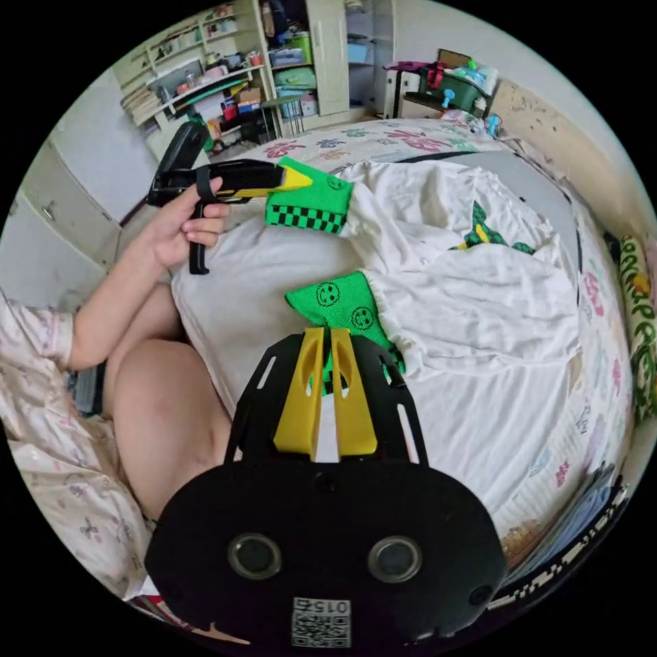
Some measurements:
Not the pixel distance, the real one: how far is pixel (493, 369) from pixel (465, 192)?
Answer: ~49.8 centimetres.
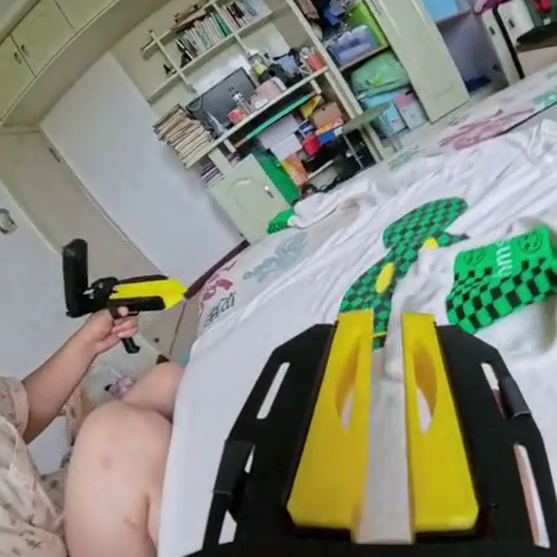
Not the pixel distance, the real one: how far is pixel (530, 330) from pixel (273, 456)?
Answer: ~28.1 centimetres.
